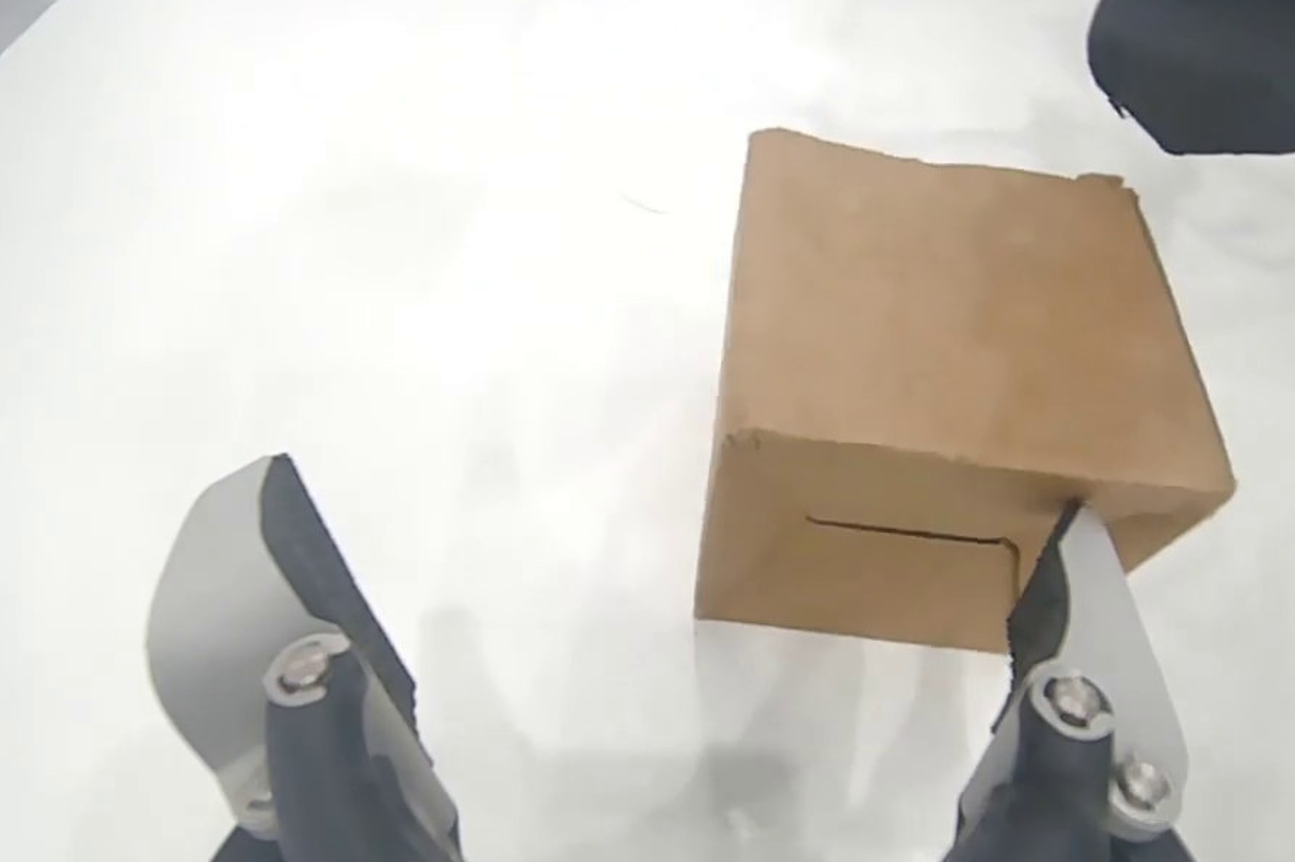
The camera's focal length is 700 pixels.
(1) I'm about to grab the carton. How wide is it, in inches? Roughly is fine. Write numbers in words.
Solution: three inches
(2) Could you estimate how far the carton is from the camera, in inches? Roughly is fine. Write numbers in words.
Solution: four inches
